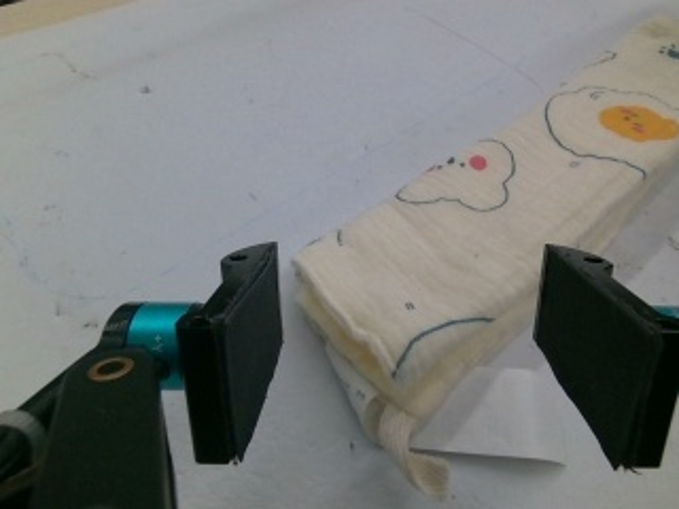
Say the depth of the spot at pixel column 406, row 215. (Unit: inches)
approx. 7.2 in
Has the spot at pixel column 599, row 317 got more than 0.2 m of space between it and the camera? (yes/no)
no
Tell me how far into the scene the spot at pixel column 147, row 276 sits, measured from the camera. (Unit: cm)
approx. 18.6 cm
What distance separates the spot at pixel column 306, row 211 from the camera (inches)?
approx. 8.3 in
